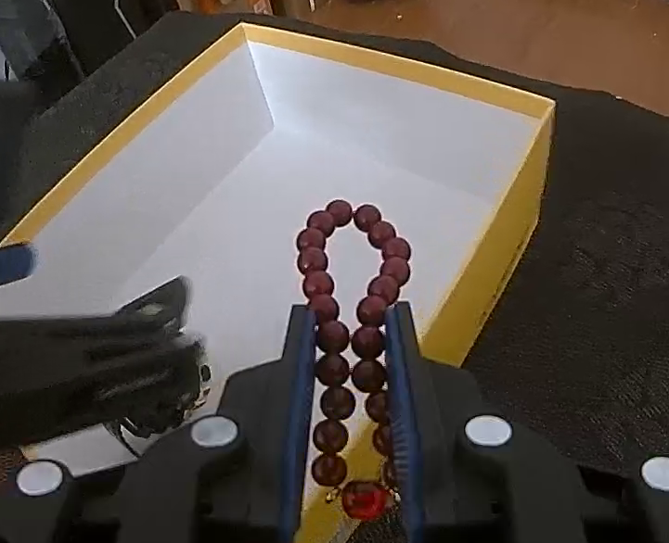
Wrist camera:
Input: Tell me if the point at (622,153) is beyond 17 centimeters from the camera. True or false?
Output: True.
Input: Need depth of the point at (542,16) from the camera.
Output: 127.1 centimeters.
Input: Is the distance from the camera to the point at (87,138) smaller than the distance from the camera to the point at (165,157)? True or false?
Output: False.
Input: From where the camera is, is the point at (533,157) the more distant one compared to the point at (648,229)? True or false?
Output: False.
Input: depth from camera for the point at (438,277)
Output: 36.7 centimeters.
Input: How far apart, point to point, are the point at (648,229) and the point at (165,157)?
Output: 35.1 centimeters.
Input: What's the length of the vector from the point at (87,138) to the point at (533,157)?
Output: 43.4 centimeters.
